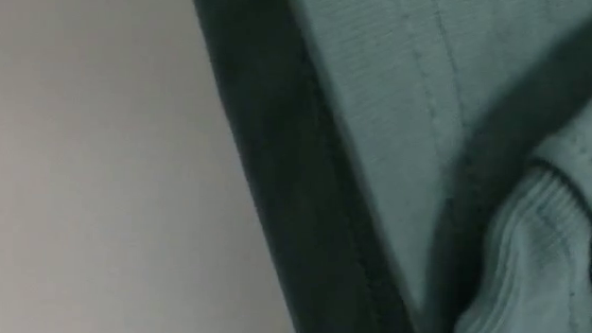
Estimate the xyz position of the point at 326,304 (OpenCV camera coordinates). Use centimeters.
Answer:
(0.5, 2.2, 15.1)

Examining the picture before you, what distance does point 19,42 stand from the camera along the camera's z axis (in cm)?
15.9

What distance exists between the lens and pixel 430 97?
14.6 centimetres

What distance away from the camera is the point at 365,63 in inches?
5.68

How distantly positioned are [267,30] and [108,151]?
0.112 feet

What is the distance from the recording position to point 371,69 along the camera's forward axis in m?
0.144

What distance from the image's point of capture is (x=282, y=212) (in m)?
0.153

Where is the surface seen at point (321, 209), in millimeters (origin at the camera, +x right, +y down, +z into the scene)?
(4, 7, 150)

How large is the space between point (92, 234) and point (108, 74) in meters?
0.027

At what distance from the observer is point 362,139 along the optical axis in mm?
143

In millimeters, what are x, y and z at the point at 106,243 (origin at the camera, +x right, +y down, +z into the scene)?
(-31, 13, 165)

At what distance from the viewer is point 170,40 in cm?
16.0

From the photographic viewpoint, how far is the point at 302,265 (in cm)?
15.2

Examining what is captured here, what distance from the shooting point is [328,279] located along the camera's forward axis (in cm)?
15.0

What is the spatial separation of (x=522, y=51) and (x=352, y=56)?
0.027 m

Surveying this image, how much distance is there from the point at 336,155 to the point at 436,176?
0.016m

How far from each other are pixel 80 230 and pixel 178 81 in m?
0.030
